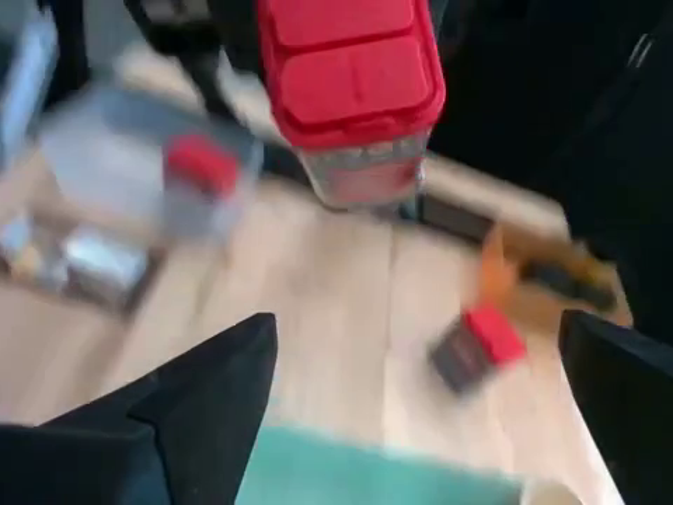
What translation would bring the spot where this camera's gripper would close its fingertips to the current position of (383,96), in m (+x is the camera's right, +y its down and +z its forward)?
(-0.007, -0.058, 0.006)

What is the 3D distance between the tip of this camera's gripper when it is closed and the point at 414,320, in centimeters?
41.2

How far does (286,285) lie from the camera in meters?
0.486

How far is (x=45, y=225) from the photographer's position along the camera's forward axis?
44.4 cm

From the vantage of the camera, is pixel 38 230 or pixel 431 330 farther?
pixel 431 330

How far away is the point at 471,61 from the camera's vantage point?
113.6cm

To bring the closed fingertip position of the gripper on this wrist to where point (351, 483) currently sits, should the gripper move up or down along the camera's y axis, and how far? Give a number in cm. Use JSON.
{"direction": "down", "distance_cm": 16.1}

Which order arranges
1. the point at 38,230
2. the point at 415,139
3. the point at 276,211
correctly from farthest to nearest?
the point at 276,211 > the point at 38,230 > the point at 415,139

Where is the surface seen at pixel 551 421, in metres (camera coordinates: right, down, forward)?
(0.235, 0.184, 0.474)

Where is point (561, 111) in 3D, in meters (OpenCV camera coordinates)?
(0.580, -0.363, 1.124)

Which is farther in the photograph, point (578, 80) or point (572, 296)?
point (578, 80)

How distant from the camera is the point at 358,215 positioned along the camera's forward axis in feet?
1.972

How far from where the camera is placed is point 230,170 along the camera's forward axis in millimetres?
451

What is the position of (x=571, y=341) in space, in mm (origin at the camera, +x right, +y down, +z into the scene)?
(52, 20, 96)

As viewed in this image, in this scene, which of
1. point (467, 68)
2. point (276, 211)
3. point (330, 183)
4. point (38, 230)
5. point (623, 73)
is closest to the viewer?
point (330, 183)

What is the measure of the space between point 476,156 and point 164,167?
1.024 meters

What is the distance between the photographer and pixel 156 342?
0.402 meters

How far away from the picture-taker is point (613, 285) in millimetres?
544

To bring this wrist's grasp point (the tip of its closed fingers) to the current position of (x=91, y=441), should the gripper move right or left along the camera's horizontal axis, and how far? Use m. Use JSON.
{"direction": "left", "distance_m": 0.045}

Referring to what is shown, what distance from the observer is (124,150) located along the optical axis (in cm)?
52.3

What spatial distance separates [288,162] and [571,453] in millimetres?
468

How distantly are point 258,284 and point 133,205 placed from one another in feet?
0.479

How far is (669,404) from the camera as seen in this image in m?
0.067

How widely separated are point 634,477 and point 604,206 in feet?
4.500

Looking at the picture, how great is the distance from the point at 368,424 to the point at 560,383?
256 millimetres

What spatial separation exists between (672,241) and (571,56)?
2.080 ft

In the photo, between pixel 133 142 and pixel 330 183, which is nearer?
pixel 330 183
